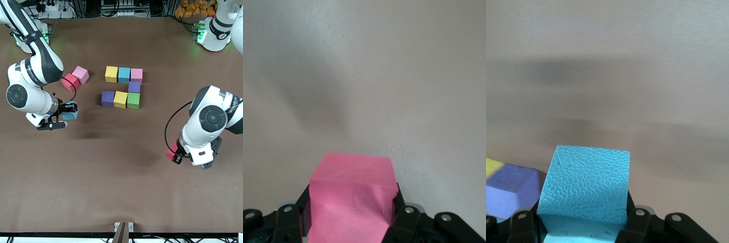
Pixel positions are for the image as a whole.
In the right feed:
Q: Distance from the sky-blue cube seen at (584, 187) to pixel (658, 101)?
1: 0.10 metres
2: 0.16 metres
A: 2
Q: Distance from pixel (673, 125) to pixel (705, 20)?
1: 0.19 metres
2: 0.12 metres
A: 2
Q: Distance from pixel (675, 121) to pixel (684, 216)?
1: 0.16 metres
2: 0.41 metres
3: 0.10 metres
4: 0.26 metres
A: 1
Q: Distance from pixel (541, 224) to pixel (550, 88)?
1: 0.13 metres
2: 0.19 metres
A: 2
